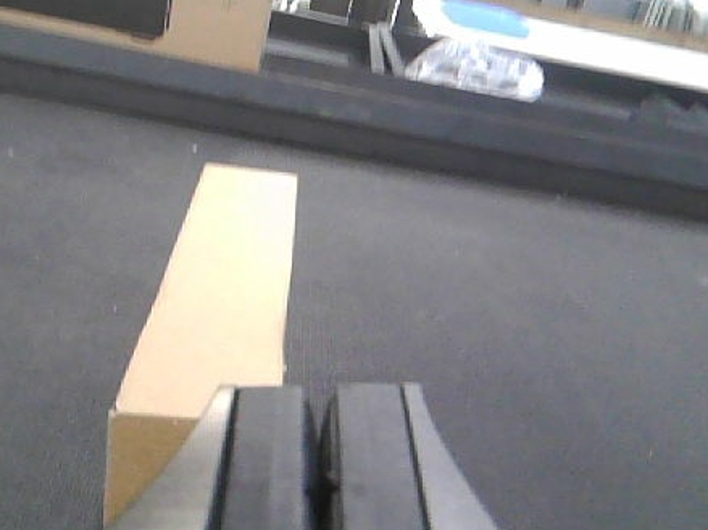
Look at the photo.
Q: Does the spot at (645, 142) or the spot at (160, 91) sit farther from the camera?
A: The farther one is the spot at (645, 142).
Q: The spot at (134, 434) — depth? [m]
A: Approximately 0.257m.
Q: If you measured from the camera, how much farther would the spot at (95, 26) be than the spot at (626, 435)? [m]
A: 0.312m behind.
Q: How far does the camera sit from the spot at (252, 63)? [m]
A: It's about 0.921m away.
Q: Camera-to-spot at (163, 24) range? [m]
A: It's roughly 0.889m from the lens.
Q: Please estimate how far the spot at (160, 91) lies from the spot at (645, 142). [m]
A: The distance is about 0.706m.
